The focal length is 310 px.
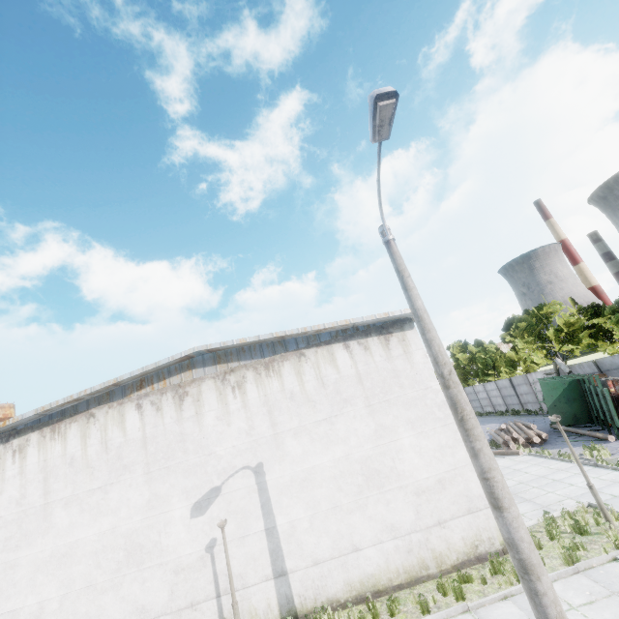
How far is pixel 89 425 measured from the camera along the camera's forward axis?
36.9ft

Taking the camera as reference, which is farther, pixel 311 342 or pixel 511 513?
pixel 311 342

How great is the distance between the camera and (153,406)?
11375 mm

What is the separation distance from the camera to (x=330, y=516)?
10.0 meters

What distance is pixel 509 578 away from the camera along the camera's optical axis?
8.15 m

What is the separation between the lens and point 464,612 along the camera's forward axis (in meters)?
7.69

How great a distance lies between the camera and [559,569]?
26.9ft

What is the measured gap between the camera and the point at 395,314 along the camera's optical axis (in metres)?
11.6

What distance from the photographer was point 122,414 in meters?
11.3

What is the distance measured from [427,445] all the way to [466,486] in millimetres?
1643

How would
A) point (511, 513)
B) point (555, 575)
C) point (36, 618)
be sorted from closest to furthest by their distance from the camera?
1. point (511, 513)
2. point (555, 575)
3. point (36, 618)

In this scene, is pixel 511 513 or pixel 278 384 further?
pixel 278 384

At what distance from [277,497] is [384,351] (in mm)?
6244

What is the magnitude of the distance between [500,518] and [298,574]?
24.0 ft

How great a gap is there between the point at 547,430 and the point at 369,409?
65.3 ft

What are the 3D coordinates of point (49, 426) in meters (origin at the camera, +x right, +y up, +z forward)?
(-9.47, -4.25, 11.29)

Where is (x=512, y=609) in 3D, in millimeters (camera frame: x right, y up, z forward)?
(4772, -7073, 7289)

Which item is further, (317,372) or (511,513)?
(317,372)

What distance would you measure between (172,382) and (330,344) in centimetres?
611

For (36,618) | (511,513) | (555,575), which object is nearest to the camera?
(511,513)

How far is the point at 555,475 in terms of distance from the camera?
1433 cm

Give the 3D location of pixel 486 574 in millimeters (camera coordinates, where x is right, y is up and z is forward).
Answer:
(5053, -7600, 8859)

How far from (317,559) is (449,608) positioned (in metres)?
3.77
